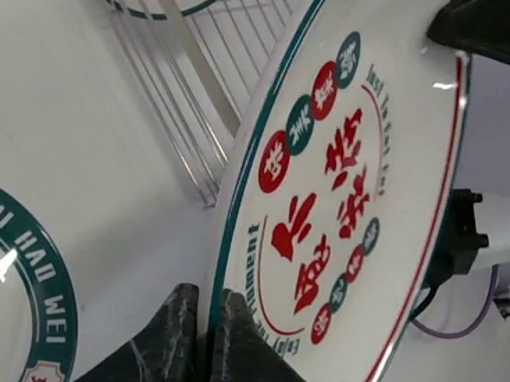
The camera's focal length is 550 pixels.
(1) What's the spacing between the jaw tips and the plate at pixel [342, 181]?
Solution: That's about 8.4 cm.
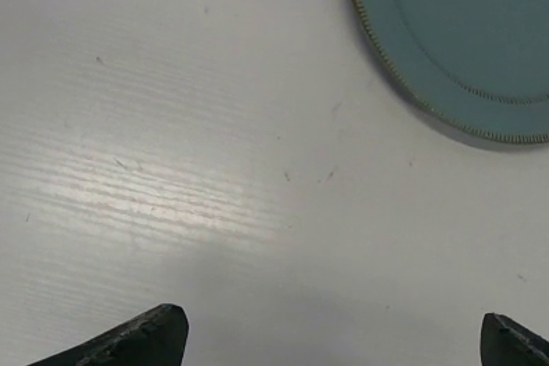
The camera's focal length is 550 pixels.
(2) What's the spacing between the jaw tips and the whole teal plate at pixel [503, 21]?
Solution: That's about 26.9 cm.
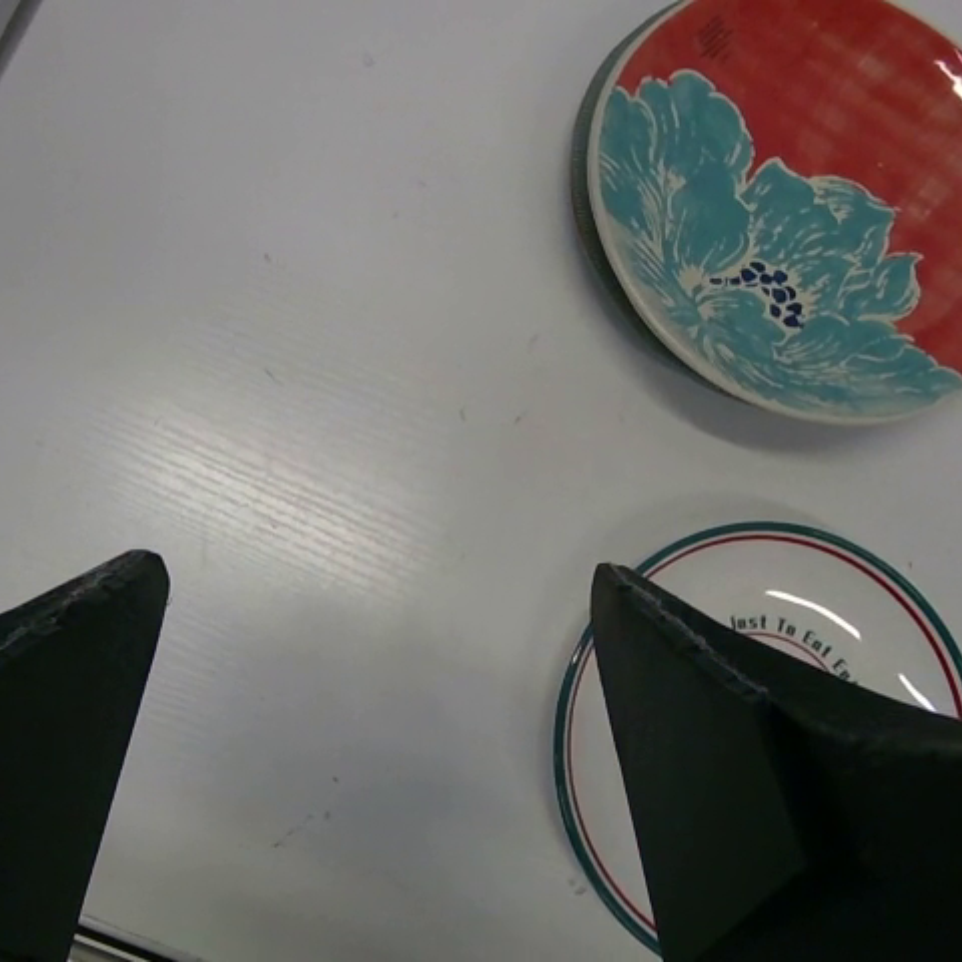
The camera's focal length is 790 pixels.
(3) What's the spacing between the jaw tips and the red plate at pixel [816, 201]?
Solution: That's about 32.8 cm.
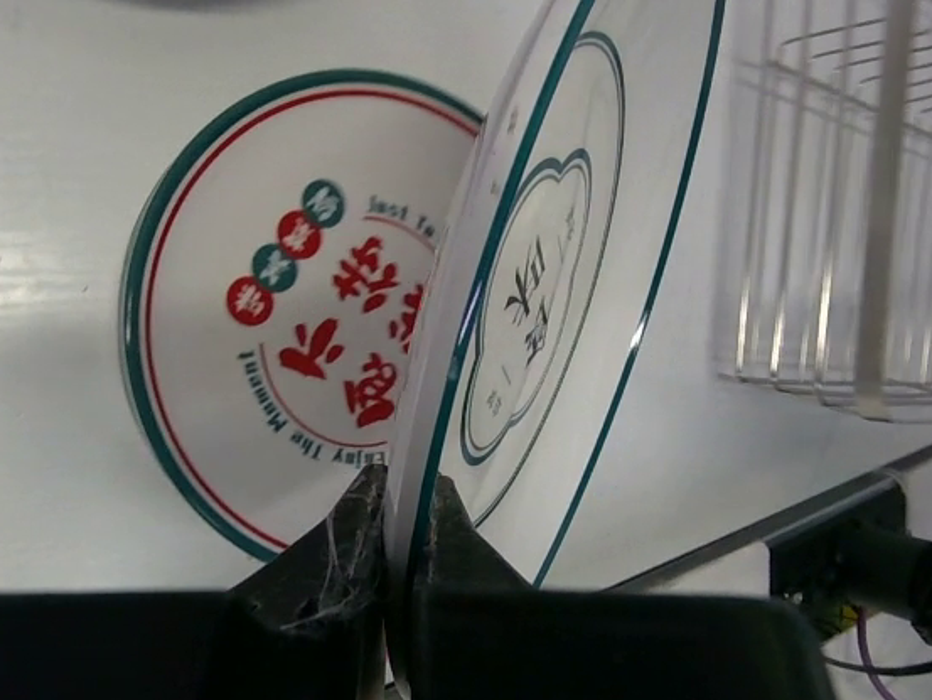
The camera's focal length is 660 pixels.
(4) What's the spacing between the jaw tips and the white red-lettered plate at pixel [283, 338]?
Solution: That's about 14.6 cm.
